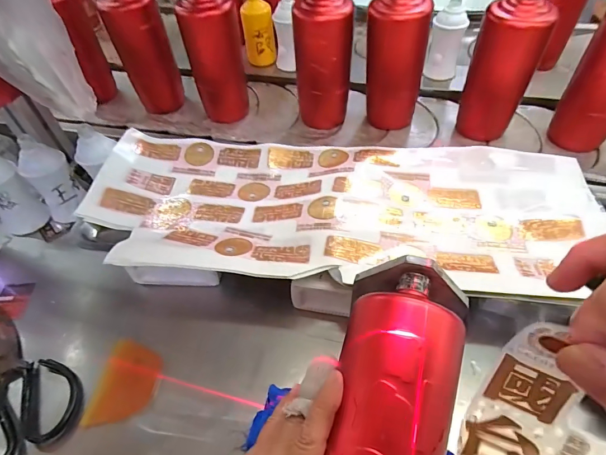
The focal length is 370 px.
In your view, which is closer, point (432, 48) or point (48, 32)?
point (48, 32)

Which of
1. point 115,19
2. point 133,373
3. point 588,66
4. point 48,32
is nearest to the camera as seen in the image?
point 133,373

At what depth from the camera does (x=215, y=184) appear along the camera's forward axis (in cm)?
49.4

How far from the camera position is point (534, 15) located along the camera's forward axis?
0.462 m

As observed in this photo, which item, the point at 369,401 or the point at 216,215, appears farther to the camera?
the point at 216,215

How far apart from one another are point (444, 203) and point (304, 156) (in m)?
0.190

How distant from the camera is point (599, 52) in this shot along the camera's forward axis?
0.475 metres

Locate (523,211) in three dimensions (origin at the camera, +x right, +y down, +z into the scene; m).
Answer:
(0.255, -0.017, 0.426)

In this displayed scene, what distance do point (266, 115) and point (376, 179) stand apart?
0.274 metres

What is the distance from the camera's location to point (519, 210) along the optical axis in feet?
1.406

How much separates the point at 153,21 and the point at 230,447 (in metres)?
0.585

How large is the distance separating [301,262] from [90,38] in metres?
0.545

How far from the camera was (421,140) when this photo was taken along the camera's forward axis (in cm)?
58.2

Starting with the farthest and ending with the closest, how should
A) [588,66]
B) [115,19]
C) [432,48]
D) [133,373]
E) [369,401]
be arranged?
[432,48] → [115,19] → [588,66] → [133,373] → [369,401]

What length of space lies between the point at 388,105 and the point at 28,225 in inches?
20.85

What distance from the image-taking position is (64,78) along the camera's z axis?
0.411m

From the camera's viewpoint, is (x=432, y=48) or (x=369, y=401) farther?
(x=432, y=48)

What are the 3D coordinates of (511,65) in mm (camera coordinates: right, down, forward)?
(272, -208, 499)

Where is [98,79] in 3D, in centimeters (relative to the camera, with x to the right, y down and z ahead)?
(-34.3, -24.5, 65.3)

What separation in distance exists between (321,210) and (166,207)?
19.2 centimetres

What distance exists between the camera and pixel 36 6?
398mm

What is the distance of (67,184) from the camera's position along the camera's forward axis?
1.790 ft

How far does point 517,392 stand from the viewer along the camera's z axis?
6.58 inches
